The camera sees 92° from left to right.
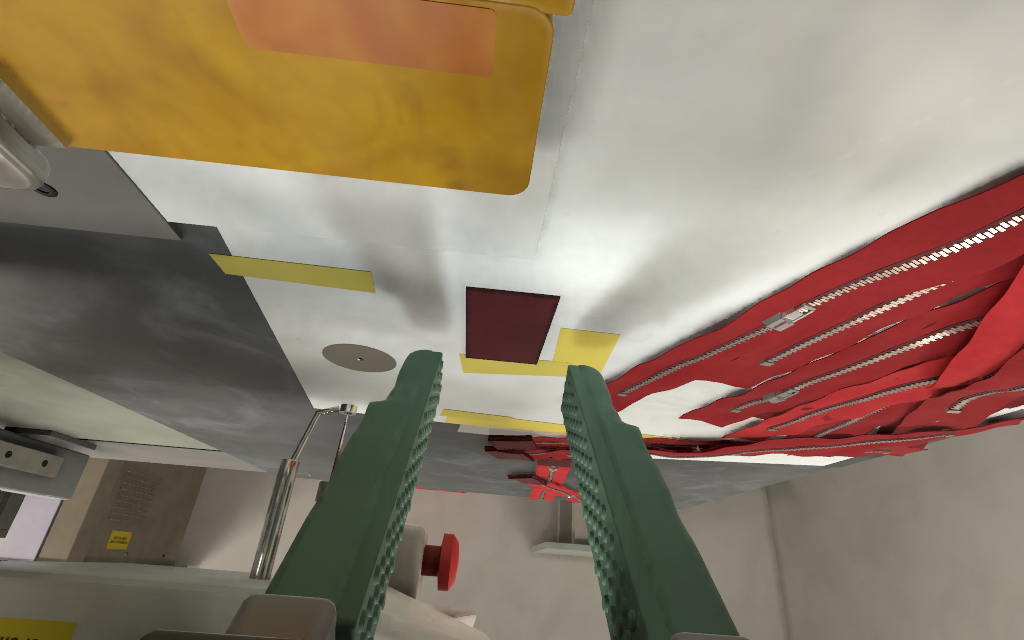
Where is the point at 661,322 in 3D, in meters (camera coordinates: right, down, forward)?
(0.051, 0.001, 0.170)

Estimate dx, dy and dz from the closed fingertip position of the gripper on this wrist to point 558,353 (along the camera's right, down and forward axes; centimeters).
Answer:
(2.2, -0.7, 3.2)

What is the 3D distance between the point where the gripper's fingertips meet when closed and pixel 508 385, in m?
0.072

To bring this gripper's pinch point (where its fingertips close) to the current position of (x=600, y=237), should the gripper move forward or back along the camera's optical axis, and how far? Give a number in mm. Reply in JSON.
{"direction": "back", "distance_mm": 37}

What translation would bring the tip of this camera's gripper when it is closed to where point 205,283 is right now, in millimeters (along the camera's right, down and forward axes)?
(-100, -33, 1)

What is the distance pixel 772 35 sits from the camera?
0.080m

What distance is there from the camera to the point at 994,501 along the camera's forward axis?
6.484 feet

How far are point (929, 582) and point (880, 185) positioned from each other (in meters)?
3.007

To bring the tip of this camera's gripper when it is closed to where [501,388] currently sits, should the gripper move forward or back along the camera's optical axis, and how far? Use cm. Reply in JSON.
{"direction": "forward", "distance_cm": 7.6}

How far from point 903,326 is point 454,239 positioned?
0.471 ft

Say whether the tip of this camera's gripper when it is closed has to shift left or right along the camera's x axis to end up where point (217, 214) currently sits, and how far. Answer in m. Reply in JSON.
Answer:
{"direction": "left", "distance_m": 0.074}

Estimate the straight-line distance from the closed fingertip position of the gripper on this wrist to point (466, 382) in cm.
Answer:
7.4

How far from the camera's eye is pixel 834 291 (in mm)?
143

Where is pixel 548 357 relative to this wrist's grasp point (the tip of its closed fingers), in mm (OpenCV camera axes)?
(18, -5, 37)

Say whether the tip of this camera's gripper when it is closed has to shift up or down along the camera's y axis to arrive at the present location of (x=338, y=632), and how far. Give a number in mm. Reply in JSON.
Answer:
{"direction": "down", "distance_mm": 23}

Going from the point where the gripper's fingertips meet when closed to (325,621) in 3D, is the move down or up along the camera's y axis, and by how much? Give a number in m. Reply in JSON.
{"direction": "down", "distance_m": 0.019}

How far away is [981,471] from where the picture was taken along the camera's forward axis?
2.039 metres

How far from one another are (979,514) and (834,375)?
2671mm

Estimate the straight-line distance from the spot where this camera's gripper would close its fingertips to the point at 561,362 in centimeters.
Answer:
4.7

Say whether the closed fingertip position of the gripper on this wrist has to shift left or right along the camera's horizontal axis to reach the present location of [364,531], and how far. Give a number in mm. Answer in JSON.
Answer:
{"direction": "left", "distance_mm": 22}
